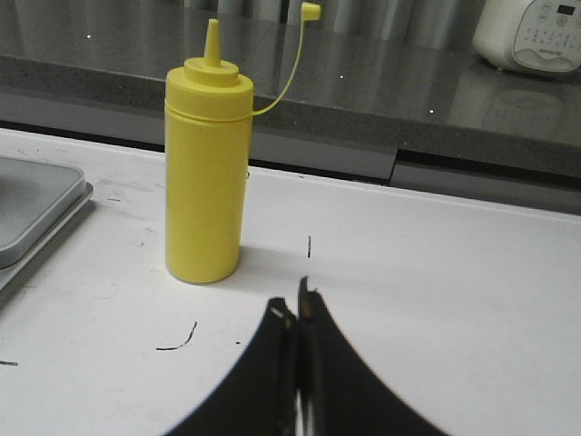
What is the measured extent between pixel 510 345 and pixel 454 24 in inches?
37.04

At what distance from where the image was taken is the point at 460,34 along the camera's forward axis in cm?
110.5

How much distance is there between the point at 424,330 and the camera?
36.6 centimetres

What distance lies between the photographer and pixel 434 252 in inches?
18.53

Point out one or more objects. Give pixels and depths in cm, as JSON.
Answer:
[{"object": "white appliance", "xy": [531, 34], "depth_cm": 84.6}, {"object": "bottle", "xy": [206, 173], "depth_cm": 32.2}]

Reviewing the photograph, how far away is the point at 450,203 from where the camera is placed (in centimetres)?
57.8

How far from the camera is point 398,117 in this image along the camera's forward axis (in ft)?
1.787

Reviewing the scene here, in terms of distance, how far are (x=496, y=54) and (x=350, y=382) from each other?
0.978 m

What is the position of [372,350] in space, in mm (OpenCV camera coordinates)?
(64, 108, 339)

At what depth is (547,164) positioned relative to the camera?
557 millimetres

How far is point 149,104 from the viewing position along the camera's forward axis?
1.801 ft

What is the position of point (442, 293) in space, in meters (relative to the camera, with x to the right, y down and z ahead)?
(0.142, 0.079, 0.412)

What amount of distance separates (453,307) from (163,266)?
0.842 feet

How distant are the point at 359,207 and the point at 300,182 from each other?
0.085 m

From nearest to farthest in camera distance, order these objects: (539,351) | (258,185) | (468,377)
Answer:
(468,377) < (539,351) < (258,185)

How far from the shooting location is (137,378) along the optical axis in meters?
0.289

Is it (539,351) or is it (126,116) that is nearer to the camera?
(539,351)

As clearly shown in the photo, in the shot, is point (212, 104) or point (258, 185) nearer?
point (212, 104)
